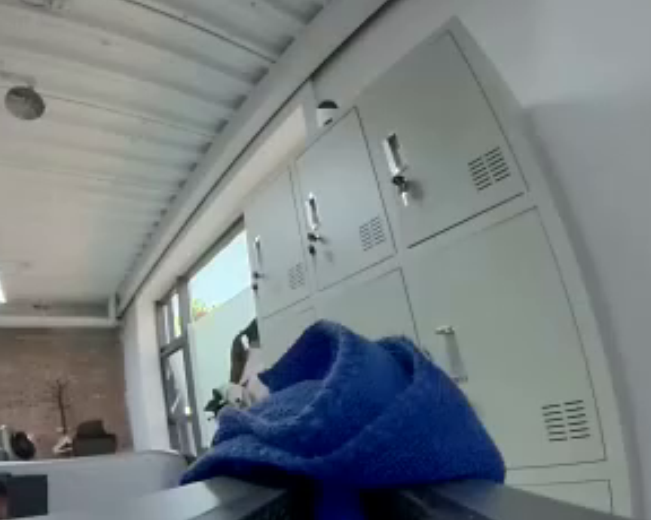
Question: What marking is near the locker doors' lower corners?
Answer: Rows of short vent slots

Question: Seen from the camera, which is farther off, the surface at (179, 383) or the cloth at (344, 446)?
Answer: surface at (179, 383)

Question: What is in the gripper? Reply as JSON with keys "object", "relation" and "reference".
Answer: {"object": "blue cloth", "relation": "in", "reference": "gripper"}

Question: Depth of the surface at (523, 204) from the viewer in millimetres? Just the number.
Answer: 529

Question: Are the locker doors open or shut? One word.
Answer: Shut

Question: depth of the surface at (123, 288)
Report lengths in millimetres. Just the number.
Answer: 4248

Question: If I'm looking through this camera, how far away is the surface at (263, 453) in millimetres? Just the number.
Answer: 80

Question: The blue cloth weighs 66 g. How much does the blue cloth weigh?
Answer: The blue cloth weighs 66 g.

